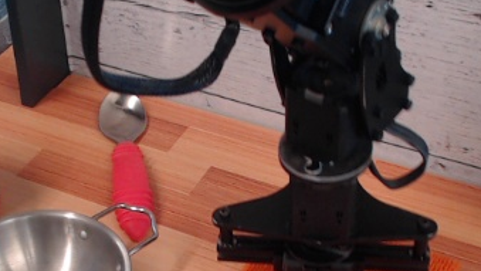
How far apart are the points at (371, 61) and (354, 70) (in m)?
0.009
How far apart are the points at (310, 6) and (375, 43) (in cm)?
4.4
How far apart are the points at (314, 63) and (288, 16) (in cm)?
4.4
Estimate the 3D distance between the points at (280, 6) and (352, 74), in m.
0.07
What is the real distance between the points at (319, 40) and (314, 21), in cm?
0.7
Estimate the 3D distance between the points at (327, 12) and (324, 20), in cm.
0.3
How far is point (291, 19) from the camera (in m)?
0.27
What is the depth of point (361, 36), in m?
0.30
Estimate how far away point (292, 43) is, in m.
0.29
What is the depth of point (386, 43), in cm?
31.0
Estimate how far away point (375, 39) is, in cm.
30.8
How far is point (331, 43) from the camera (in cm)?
28.5
